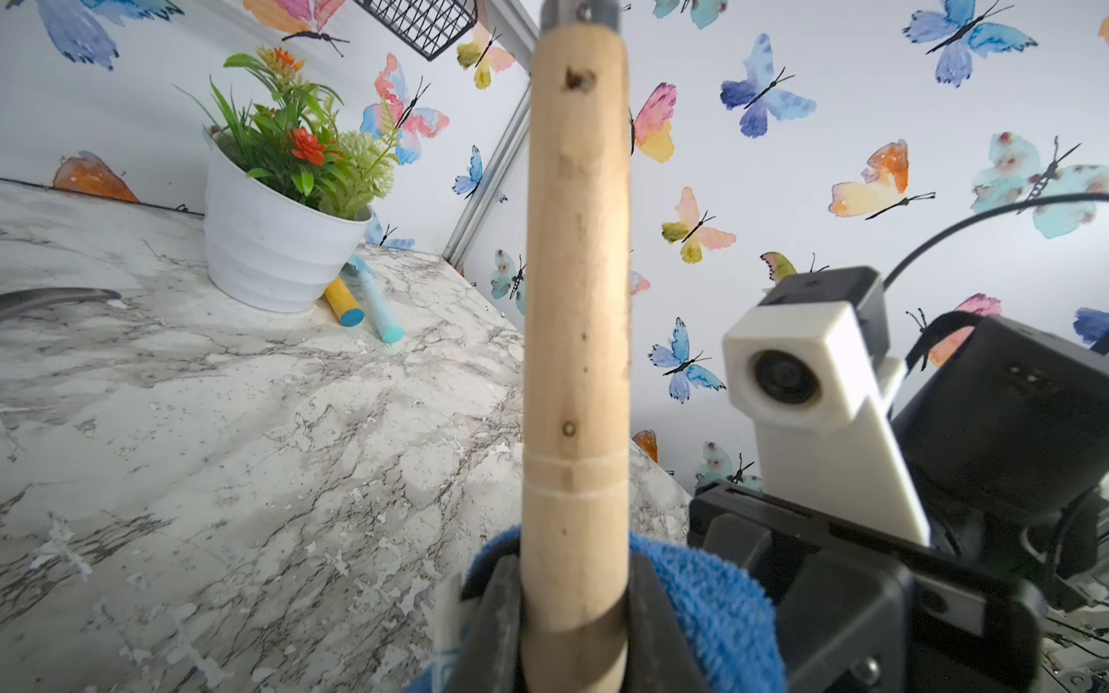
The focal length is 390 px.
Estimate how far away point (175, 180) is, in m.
0.419
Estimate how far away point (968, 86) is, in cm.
49.4
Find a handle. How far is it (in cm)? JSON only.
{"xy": [575, 323], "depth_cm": 6.2}
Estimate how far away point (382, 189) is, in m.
0.407
